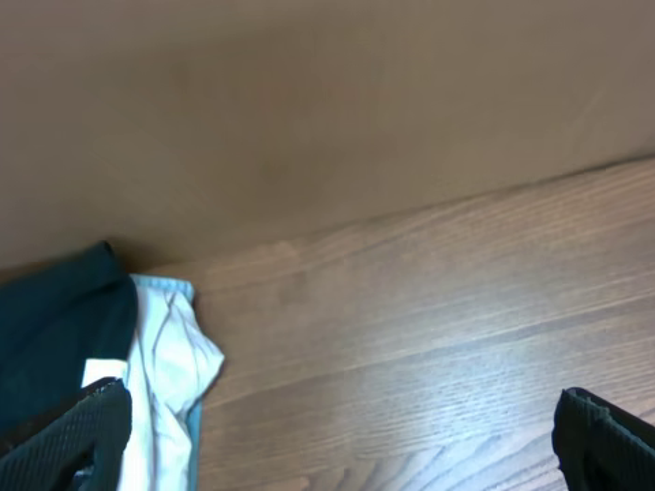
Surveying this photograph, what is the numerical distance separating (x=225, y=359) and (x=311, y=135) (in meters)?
0.262

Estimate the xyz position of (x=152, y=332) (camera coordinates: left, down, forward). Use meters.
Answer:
(0.159, 0.079, 0.409)

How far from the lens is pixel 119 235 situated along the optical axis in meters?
0.429

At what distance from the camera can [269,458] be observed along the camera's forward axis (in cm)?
43.0

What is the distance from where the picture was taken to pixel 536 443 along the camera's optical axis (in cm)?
40.6

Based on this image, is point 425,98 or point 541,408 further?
point 541,408

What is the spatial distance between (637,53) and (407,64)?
0.644 ft

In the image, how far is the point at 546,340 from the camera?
1.458ft

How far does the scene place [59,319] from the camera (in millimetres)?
376

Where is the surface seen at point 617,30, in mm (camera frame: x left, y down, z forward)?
(-208, -154, 307)

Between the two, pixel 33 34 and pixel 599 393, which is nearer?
pixel 33 34

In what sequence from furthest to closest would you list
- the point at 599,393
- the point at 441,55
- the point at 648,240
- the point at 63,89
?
the point at 648,240
the point at 599,393
the point at 441,55
the point at 63,89

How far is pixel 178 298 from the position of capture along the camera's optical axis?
0.440 metres

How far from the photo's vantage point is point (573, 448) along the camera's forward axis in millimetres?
86

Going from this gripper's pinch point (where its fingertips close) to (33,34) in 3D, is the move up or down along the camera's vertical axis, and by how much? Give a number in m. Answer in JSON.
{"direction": "up", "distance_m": 0.139}

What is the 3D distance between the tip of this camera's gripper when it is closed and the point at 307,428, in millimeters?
373

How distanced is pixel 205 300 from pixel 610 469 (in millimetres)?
472

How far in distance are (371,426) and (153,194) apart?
0.967 feet

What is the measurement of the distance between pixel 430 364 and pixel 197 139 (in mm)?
308

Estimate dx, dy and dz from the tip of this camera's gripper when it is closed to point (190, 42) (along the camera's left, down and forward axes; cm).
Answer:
(7.9, -14.6, 15.2)

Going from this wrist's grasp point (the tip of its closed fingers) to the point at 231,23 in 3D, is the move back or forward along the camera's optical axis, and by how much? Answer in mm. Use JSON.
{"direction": "forward", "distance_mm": 146}

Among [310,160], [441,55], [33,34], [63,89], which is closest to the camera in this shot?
[33,34]

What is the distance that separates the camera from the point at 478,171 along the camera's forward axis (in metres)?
0.460

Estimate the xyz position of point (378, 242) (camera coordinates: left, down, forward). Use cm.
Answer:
(-6.0, -0.4, 51.3)

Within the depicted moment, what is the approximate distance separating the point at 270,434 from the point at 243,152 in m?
0.275

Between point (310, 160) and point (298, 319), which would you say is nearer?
point (310, 160)

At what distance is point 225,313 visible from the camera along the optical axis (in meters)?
0.498
